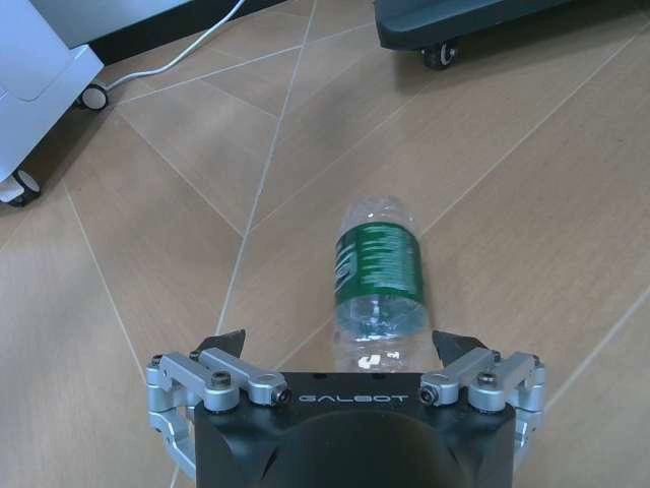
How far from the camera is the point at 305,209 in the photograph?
0.39 m

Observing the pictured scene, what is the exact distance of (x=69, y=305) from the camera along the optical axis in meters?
0.42

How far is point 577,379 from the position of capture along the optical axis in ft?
0.73

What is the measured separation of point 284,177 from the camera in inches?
16.89

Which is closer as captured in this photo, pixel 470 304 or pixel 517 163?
pixel 470 304

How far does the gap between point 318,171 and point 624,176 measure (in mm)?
259

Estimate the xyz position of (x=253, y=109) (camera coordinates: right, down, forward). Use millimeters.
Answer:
(-93, -191, 553)

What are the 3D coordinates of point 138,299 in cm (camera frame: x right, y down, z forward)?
(-17.8, 5.2, 38.9)

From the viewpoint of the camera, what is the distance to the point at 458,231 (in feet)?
1.02

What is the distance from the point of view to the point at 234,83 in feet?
2.07

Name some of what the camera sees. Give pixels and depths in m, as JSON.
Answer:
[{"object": "bottle", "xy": [378, 280], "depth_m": 0.243}]

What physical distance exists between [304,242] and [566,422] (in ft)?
0.76

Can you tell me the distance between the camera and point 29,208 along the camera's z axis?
599 millimetres

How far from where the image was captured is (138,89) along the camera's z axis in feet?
2.51

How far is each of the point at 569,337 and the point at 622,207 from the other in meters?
0.11

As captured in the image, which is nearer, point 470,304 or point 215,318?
point 470,304

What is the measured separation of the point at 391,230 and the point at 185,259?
22.9 centimetres

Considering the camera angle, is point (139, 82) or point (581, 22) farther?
point (139, 82)
